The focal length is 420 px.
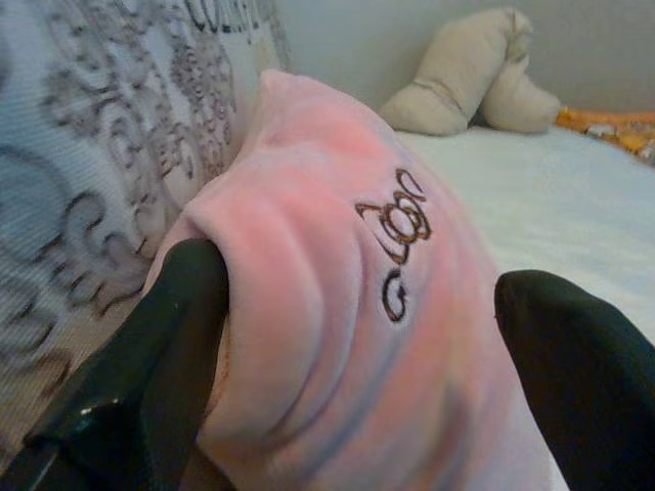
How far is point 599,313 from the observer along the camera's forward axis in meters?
0.074

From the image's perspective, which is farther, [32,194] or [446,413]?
[446,413]

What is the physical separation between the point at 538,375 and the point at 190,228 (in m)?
0.083

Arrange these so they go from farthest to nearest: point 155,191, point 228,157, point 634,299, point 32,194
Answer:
point 634,299
point 228,157
point 155,191
point 32,194

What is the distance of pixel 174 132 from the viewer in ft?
0.643

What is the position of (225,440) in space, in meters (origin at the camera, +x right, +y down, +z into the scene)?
(-0.022, 0.041, 0.088)

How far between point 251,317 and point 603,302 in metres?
0.068

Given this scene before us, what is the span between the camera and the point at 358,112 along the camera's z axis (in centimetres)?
22.0

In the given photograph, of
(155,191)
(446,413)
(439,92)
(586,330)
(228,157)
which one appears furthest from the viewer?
(439,92)

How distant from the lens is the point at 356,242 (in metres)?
0.103

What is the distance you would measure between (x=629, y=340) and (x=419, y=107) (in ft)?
3.533

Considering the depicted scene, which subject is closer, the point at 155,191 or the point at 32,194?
the point at 32,194

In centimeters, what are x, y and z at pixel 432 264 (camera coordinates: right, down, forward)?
(3.3, 0.6, 13.4)

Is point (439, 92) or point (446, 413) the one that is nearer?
point (446, 413)

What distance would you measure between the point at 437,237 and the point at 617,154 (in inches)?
43.38

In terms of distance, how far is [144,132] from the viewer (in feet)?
0.533

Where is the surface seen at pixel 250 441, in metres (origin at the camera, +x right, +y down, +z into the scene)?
(-0.017, 0.043, 0.090)

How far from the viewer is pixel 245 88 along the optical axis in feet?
1.251

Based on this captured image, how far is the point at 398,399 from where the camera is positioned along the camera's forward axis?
10.9 centimetres

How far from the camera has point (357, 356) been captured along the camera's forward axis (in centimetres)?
10.1

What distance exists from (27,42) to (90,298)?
0.067m

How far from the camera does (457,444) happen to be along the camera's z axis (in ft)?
0.404

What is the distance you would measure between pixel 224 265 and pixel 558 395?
70 millimetres
